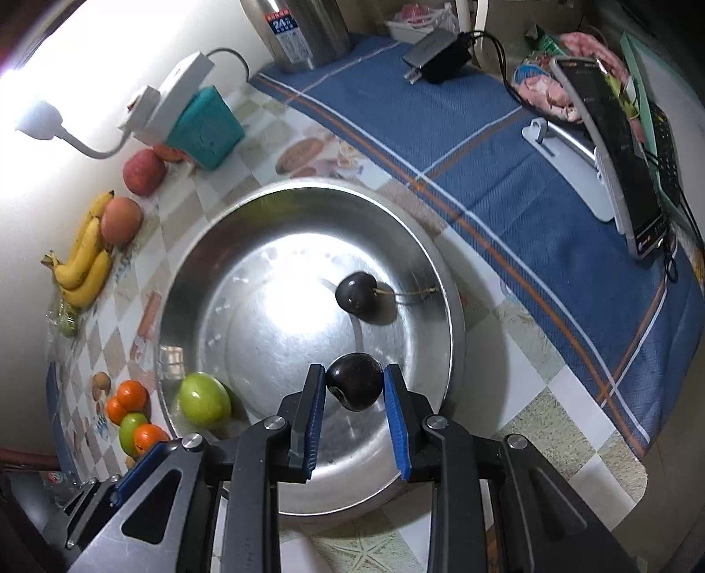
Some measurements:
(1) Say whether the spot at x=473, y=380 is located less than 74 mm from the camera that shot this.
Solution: no
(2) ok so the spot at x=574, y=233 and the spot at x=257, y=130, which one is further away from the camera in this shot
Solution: The spot at x=257, y=130, I'd say.
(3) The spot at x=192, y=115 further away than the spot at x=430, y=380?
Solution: yes
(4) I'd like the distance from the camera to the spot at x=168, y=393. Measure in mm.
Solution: It's roughly 178 mm from the lens.
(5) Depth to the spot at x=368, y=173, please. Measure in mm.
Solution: The spot at x=368, y=173 sits about 203 mm away.
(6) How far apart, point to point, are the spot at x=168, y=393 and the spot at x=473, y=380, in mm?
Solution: roughly 230 mm
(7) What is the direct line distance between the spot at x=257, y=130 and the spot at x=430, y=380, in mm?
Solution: Straight line: 325 mm.
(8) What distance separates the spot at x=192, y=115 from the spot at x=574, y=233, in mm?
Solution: Looks like 368 mm.
